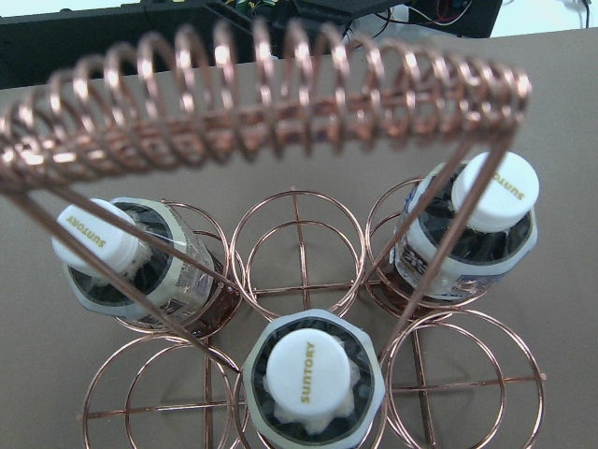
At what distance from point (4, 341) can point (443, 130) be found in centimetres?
43.3

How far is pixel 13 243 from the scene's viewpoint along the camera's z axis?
0.412 metres

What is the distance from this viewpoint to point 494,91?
7.0 centimetres

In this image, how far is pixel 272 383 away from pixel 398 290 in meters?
0.134

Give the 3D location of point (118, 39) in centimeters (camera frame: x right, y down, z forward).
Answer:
(-19.9, -20.5, 47.6)

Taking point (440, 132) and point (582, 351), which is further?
point (582, 351)

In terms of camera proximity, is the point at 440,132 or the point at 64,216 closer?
the point at 440,132

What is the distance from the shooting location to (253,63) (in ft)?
1.550

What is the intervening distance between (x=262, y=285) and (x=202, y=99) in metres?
0.211

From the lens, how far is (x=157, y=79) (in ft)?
1.533

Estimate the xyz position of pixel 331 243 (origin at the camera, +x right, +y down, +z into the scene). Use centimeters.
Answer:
(2.9, 1.5, 39.7)

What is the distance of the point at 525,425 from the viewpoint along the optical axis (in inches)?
13.19

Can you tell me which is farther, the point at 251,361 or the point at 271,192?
the point at 271,192

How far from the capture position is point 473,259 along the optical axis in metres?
0.202

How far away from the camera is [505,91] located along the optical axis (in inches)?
2.76

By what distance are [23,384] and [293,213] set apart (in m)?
0.274

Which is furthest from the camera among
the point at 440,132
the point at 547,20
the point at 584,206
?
the point at 547,20

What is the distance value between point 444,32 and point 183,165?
23.98 inches

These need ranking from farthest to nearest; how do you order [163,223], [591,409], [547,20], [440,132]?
[547,20] > [591,409] > [163,223] > [440,132]

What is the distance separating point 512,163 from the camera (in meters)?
0.177

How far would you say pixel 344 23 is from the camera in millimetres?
458

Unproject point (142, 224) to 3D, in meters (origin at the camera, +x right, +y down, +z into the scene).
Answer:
(-0.075, -0.001, 0.209)

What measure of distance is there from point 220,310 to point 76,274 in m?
0.147
